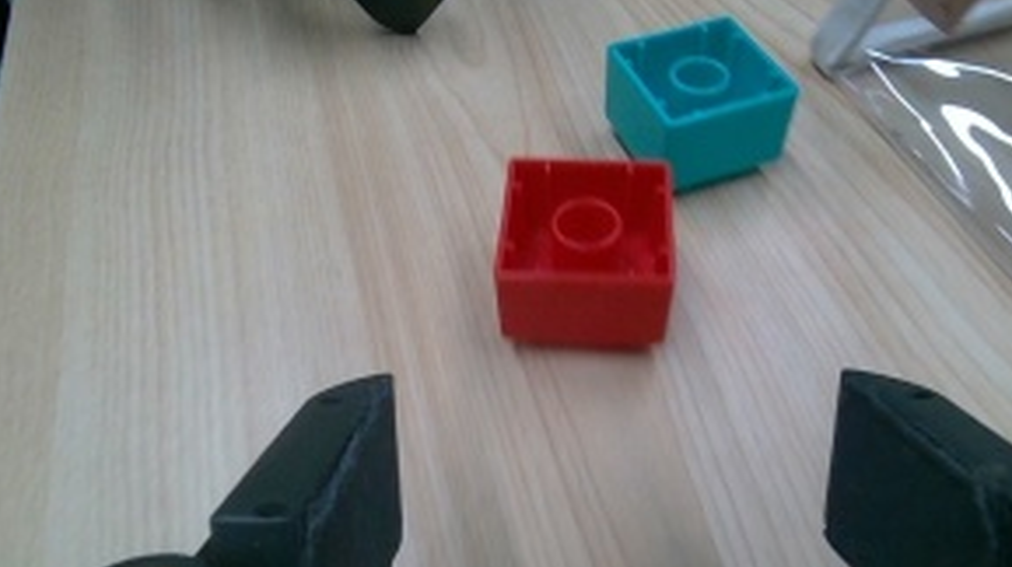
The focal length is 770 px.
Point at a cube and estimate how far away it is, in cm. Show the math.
Location: (586, 246)
Edges: (582, 343), (588, 161)
Apparent size = sqrt((588 - 582)^2 + (343 - 161)^2) = 182 px
True size ≈ 3.5 cm
Distance from the camera = focal length * true size / apparent size = 770 * 3.5 / 182 = 14.8 cm
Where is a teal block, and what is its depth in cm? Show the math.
Location: (698, 92)
Edges: (613, 125), (796, 80)
Apparent size = sqrt((796 - 613)^2 + (125 - 80)^2) = 188 px
True size ≈ 4.1 cm
Distance from the camera = focal length * true size / apparent size = 770 * 4.1 / 188 = 16.8 cm
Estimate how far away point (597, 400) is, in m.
0.145
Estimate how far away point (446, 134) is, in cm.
19.0
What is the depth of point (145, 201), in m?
0.178
